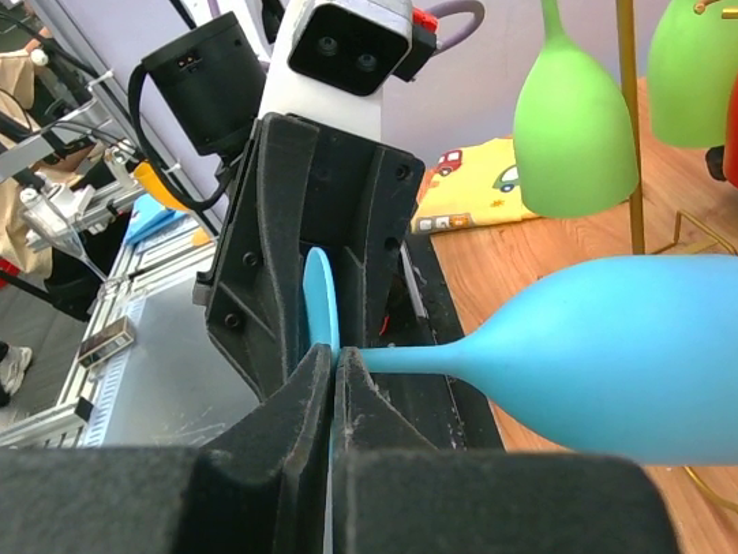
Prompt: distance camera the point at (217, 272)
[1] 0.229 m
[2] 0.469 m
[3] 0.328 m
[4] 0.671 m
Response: [1] 0.229 m

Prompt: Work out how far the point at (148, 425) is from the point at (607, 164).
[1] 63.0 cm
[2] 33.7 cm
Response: [1] 63.0 cm

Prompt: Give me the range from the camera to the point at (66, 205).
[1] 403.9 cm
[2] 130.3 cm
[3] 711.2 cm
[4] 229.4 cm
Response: [2] 130.3 cm

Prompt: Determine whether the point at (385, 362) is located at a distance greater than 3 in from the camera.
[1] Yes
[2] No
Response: [1] Yes

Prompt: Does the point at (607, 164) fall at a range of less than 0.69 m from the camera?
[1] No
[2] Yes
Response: [2] Yes

